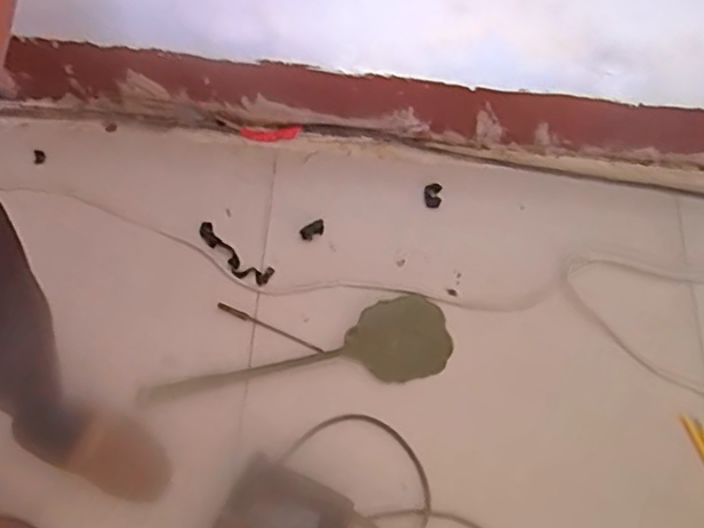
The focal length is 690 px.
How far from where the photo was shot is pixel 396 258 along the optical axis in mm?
1212

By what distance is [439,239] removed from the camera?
123.6 centimetres

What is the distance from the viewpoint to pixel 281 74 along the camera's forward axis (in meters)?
1.194

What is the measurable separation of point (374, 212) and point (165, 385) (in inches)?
18.57

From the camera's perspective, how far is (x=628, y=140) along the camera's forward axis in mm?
1265

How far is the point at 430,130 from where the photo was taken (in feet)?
4.209

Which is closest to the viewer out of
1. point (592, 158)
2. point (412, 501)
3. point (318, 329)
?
point (412, 501)

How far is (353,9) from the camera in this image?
42.69 inches

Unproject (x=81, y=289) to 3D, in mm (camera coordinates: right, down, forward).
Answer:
(-448, 43, 1140)

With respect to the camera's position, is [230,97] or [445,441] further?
[230,97]

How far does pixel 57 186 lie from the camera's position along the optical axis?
120.5cm

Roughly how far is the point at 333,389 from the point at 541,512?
1.195 ft

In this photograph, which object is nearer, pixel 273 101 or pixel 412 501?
pixel 412 501

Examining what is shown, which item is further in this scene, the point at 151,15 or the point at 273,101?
the point at 273,101

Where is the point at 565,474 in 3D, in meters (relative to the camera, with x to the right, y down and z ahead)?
(0.324, 0.321, 1.046)

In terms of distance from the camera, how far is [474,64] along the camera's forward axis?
114.6cm

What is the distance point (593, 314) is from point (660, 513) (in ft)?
1.085

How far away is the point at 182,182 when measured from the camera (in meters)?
1.248

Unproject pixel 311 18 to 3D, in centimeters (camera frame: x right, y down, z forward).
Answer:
(-6.5, -39.1, 109.7)

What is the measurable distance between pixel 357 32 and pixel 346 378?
0.562m

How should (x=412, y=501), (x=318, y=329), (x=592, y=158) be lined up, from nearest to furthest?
(x=412, y=501) < (x=318, y=329) < (x=592, y=158)

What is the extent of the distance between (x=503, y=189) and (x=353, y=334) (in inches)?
16.07

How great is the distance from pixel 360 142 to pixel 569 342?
0.526 m
